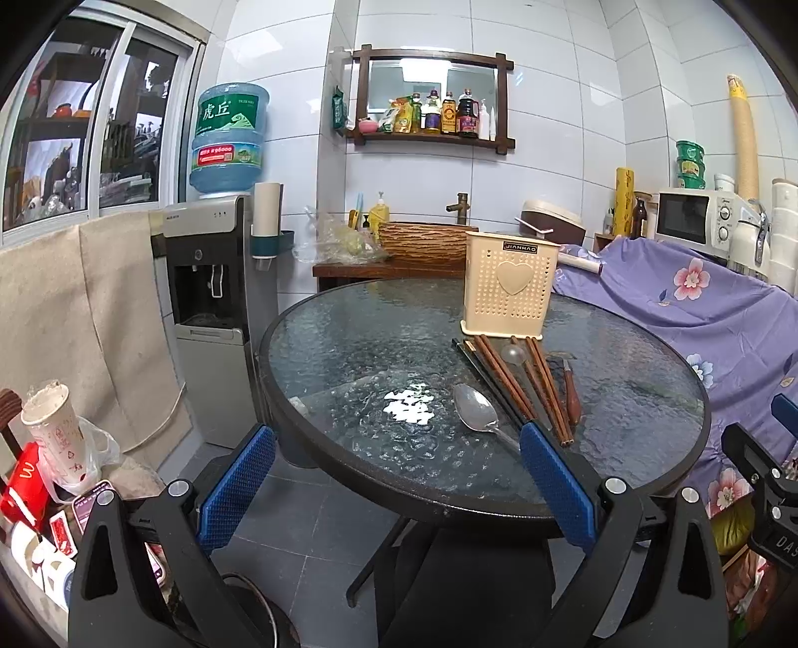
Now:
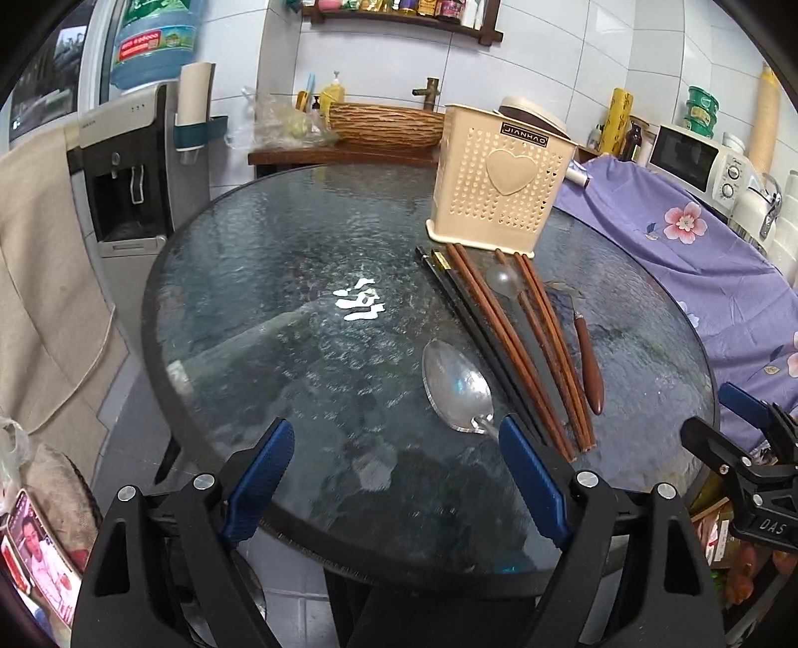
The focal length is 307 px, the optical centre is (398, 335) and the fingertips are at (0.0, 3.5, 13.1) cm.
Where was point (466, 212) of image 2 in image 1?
[487, 311]
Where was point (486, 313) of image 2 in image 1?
[499, 375]
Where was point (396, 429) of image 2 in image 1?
[436, 447]
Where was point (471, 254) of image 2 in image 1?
[492, 341]
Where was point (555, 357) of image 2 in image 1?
[546, 397]
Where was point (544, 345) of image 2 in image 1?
[539, 390]
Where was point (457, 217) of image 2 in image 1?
[480, 315]
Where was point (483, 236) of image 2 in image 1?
[500, 328]
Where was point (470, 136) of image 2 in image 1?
[483, 256]
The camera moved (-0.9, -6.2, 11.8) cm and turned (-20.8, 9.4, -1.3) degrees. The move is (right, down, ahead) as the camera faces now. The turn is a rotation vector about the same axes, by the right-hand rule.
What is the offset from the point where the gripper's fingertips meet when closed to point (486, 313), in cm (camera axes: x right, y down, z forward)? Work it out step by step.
Same point in image 1: (499, 375)
Lens distortion: too large to triangulate
Depth ≈ 23.7 cm
Right of the camera ≈ 7.0 cm
Down from the camera ≈ -1.8 cm
Offset = (right, down, depth) - fingertips = (7.0, -1.8, 23.7) - (0.0, 3.5, 13.1) = (7.0, -5.3, 10.6) cm
Between the fingers? no
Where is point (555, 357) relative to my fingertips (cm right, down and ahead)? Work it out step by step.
Same point in image 1: (546, 397)
Lens distortion: too large to triangulate
Depth ≈ 21.0 cm
Right of the camera ≈ 11.9 cm
Down from the camera ≈ 1.7 cm
Offset = (right, down, depth) - fingertips = (11.9, 1.7, 21.0) - (0.0, 3.5, 13.1) = (11.9, -1.8, 7.9) cm
Between the fingers? no
